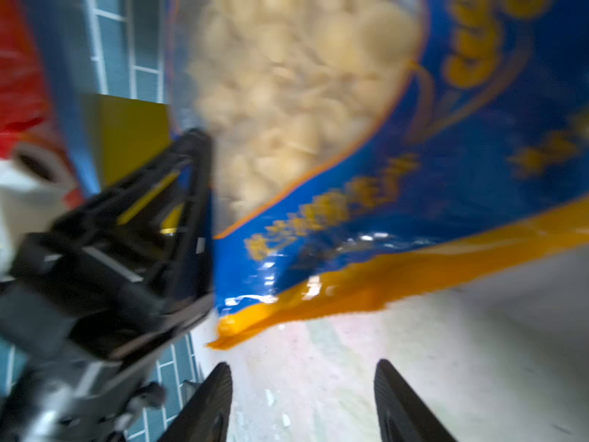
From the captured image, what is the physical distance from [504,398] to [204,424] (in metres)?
0.108

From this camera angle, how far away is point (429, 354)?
0.375 feet

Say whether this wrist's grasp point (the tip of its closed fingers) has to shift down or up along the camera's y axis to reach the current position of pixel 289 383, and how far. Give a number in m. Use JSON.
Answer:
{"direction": "down", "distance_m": 0.093}

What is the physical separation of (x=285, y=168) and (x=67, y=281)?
0.319 ft

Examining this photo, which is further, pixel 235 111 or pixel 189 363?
pixel 189 363

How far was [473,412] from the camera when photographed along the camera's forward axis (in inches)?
3.91

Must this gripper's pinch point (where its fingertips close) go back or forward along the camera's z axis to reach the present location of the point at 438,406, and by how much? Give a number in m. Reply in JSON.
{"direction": "forward", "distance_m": 0.020}

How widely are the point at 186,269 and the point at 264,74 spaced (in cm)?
8.4

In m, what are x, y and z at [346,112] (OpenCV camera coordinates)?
(0.018, -0.034, 0.086)

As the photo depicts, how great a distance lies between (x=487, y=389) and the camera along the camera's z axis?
0.095 m

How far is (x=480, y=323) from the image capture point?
0.314 feet

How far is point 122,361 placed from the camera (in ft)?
0.326

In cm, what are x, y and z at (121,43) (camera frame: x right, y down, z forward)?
(-26.2, -25.1, 39.3)

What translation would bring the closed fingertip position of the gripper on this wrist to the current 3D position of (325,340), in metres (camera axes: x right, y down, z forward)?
(0.023, 0.029, 0.088)

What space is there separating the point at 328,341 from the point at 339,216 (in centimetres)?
12.3

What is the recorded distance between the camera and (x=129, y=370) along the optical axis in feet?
0.343

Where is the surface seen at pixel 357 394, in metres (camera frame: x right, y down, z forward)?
(0.041, 0.105, 0.157)

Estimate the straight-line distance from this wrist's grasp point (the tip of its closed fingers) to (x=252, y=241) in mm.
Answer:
52

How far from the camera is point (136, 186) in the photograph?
0.123 metres

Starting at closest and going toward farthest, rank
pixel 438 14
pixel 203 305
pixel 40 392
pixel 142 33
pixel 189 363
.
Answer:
1. pixel 438 14
2. pixel 40 392
3. pixel 203 305
4. pixel 142 33
5. pixel 189 363

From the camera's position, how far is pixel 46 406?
0.315 feet

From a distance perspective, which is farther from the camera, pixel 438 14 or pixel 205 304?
pixel 205 304

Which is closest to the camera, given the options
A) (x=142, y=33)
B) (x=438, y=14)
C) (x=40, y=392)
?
(x=438, y=14)

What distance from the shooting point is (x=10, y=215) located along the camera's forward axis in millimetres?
127

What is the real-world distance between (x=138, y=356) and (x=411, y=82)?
0.471 feet

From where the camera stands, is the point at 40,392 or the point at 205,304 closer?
the point at 40,392

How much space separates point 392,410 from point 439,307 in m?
0.051
